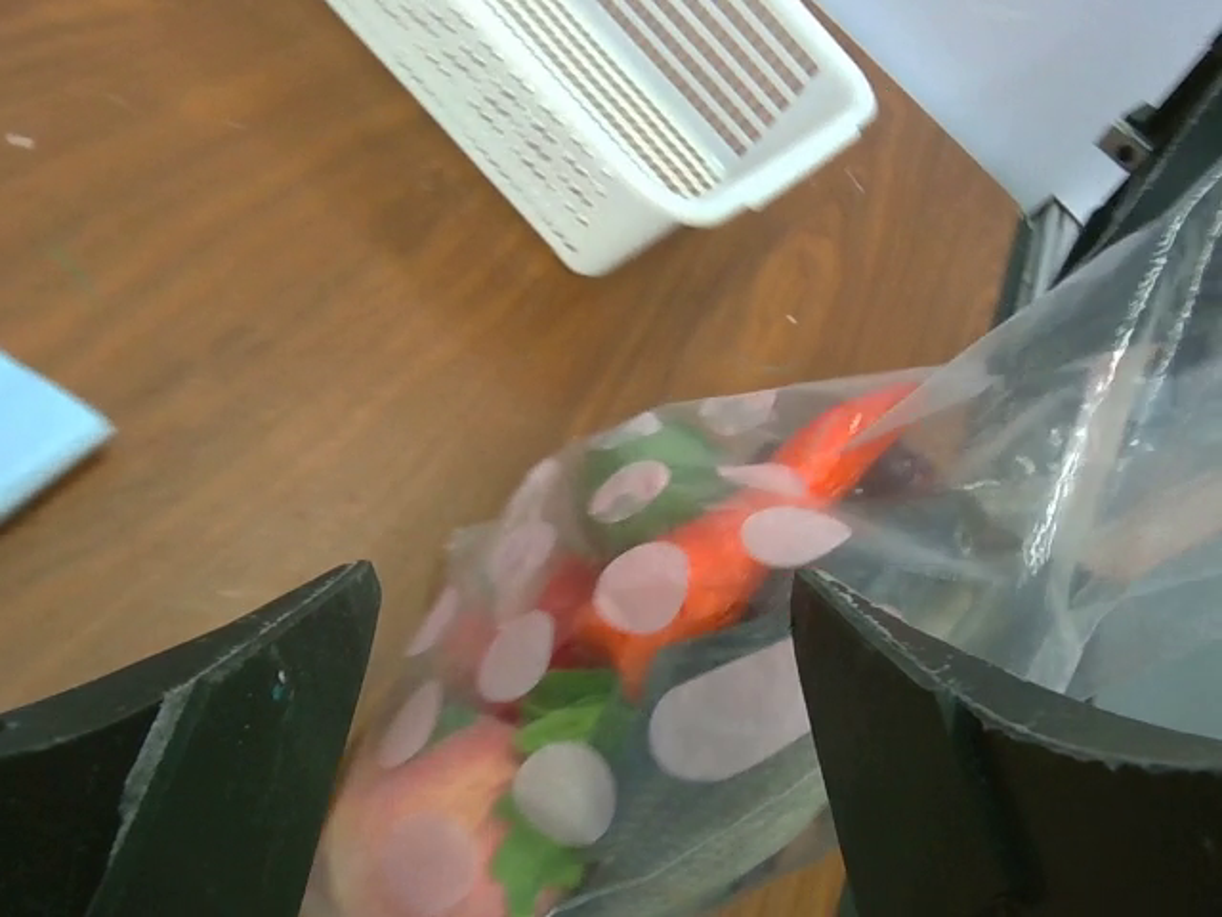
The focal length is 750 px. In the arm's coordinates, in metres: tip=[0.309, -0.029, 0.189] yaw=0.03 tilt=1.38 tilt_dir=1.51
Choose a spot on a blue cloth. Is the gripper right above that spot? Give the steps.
Blue cloth: pixel (48, 430)
Spot straight below the gripper: (402, 730)
Offset right in the picture ≈ -0.141 m
Offset up in the picture ≈ 0.085 m
Picture right, in the arm's axes = (cos(yaw), sin(yaw)) = (cos(0.03), sin(0.03)) = (1.000, 0.030)
Picture up, in the arm's axes = (-sin(yaw), cos(yaw)) = (-0.030, 1.000)
Move = offset right · picture right + offset up · picture up = -0.141 · (1.000, 0.030) + 0.085 · (-0.030, 1.000) = (-0.144, 0.081) m
Goal = tip + move = (0.309, -0.029) + (-0.144, 0.081) = (0.165, 0.052) m
Distance to move = √((-0.144)² + 0.081²) = 0.165 m
Lined up (within 0.02 m)? 0.165 ≥ 0.02, so no
